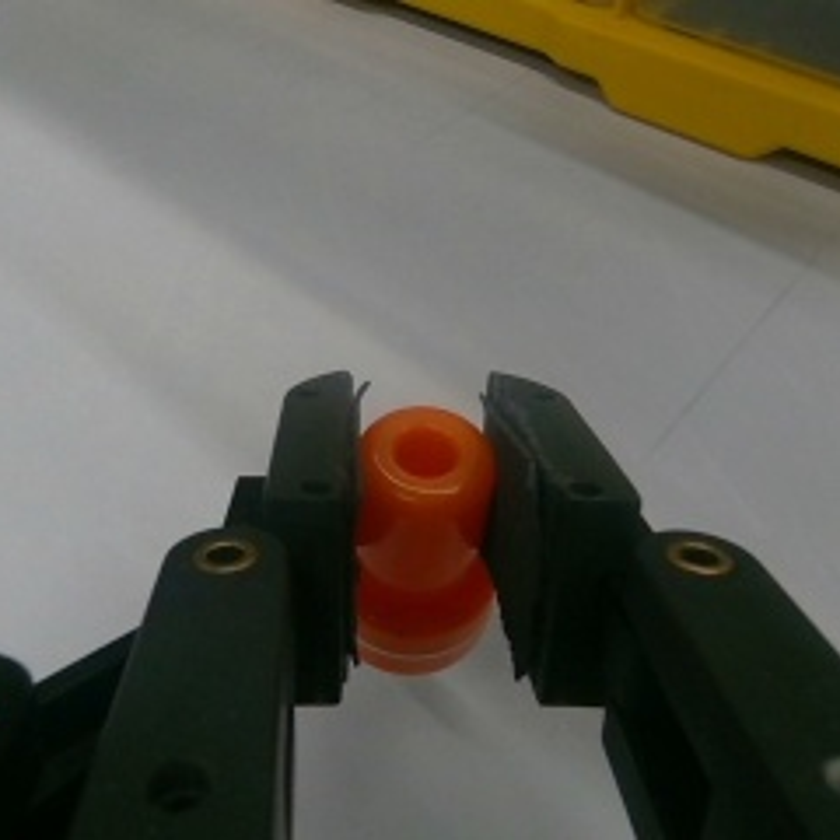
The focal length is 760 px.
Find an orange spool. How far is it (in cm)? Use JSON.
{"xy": [418, 526], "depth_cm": 9.3}
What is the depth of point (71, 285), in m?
0.21
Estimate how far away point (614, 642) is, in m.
0.08
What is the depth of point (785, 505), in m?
0.16
